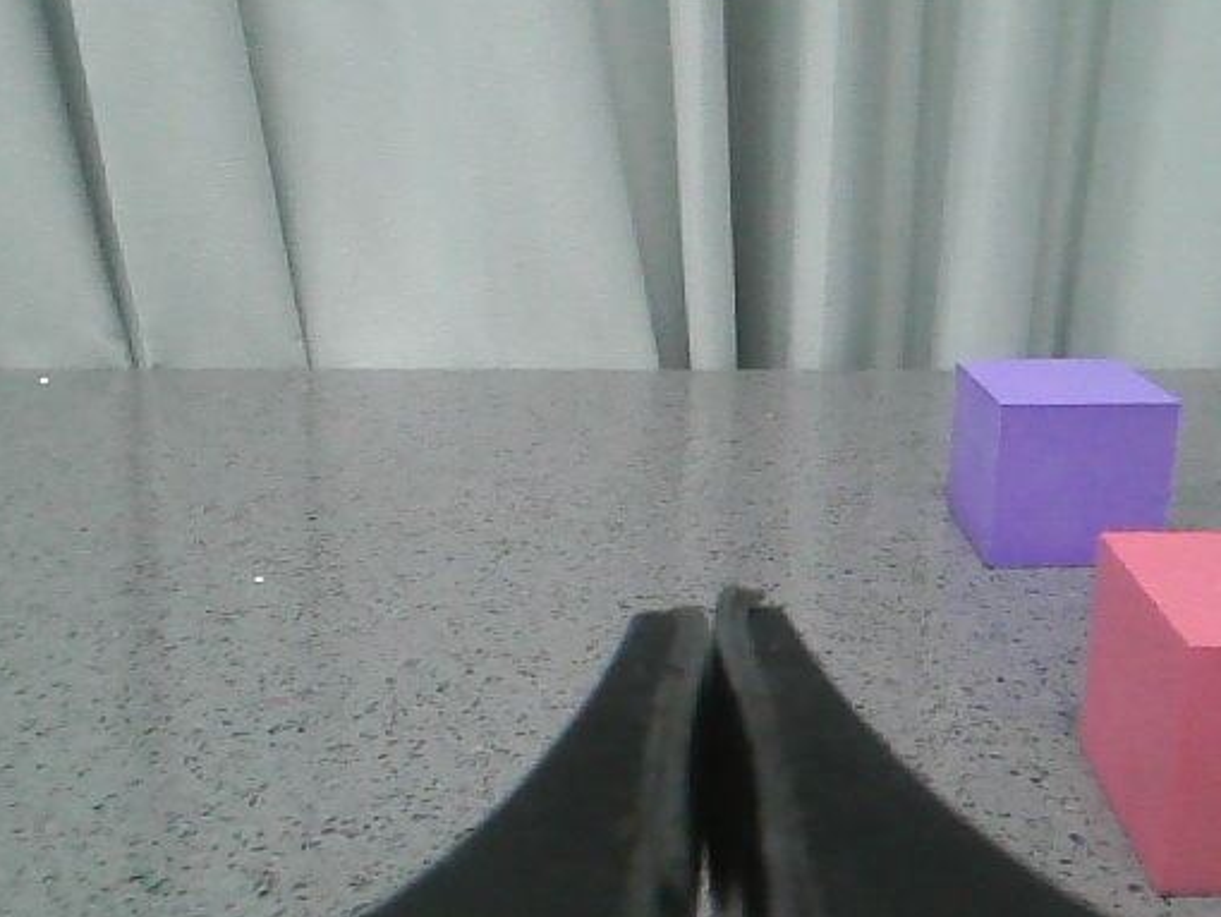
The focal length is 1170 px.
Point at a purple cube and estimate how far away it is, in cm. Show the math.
Location: (1064, 453)
Edges: (951, 463), (1174, 463)
Apparent size = 1174 - 951 = 223 px
Real size ≈ 8.0 cm
Depth = focal length · real size / apparent size = 1170 · 8.0 / 223 = 42.0 cm
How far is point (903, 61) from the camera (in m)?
0.663
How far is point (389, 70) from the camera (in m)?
0.627
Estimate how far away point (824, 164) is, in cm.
65.3
